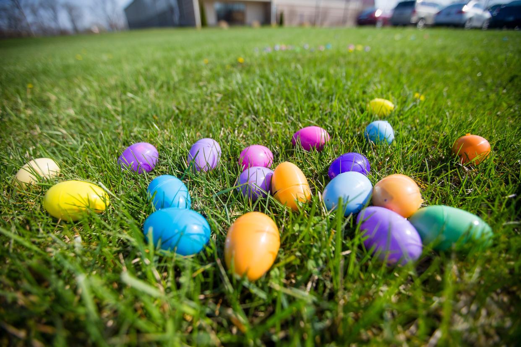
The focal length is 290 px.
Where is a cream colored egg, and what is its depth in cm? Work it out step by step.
Pixel: (36, 172)
Edge pixels: (14, 180), (56, 164)
Size in the image = sqrt((56 - 14)^2 + (180 - 164)^2) = 45 px
Actual size ≈ 5.1 cm
Depth = focal length * actual size / size in the image = 290 * 5.1 / 45 = 32.9 cm
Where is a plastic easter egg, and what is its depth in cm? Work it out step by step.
Pixel: (449, 226)
Edge pixels: (409, 219), (491, 233)
Size in the image = sqrt((491 - 409)^2 + (233 - 219)^2) = 83 px
Actual size ≈ 6.5 cm
Depth = focal length * actual size / size in the image = 290 * 6.5 / 83 = 22.7 cm
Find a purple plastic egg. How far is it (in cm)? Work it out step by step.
Pixel: (389, 235)
Edge pixels: (360, 211), (417, 258)
Size in the image = sqrt((417 - 360)^2 + (258 - 211)^2) = 74 px
Actual size ≈ 5.7 cm
Depth = focal length * actual size / size in the image = 290 * 5.7 / 74 = 22.3 cm
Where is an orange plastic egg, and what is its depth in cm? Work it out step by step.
Pixel: (251, 245)
Edge pixels: (243, 275), (260, 213)
Size in the image = sqrt((260 - 243)^2 + (275 - 213)^2) = 64 px
Actual size ≈ 4.8 cm
Depth = focal length * actual size / size in the image = 290 * 4.8 / 64 = 21.8 cm
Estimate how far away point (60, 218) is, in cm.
27.0
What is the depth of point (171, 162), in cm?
33.8
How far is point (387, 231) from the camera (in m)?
0.221
